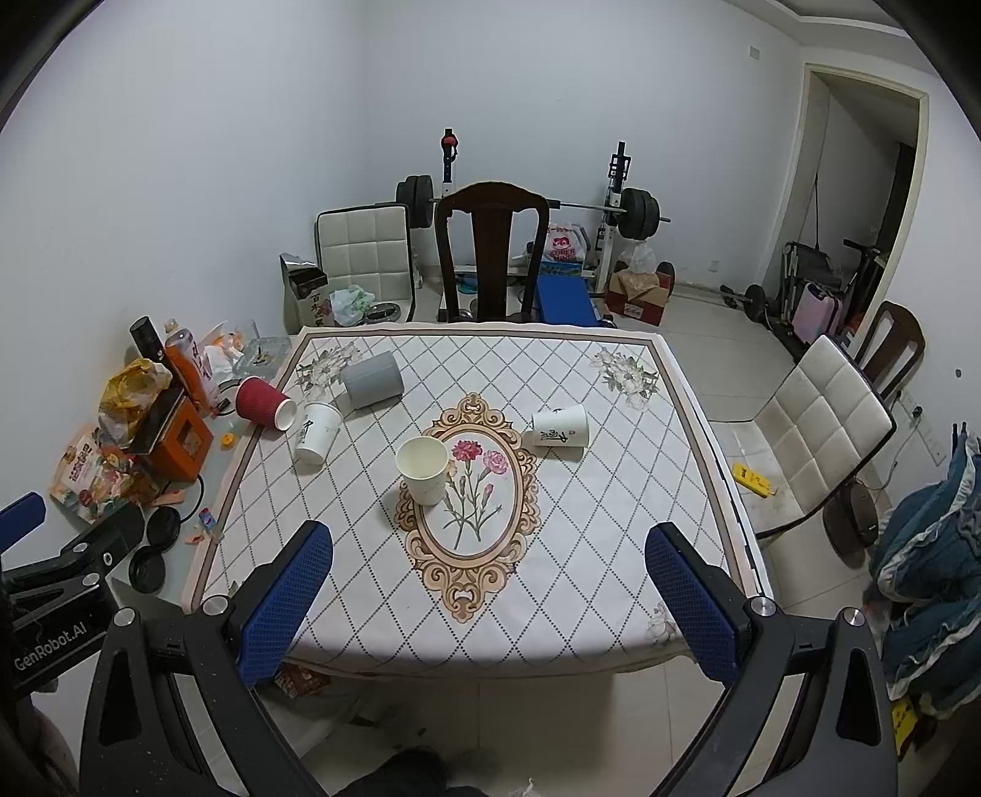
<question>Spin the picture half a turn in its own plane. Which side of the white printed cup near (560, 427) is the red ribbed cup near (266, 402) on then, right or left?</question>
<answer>right</answer>
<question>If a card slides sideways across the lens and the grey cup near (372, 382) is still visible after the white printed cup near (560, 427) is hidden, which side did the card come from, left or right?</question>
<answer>right</answer>
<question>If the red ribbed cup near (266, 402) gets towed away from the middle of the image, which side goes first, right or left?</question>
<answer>left</answer>
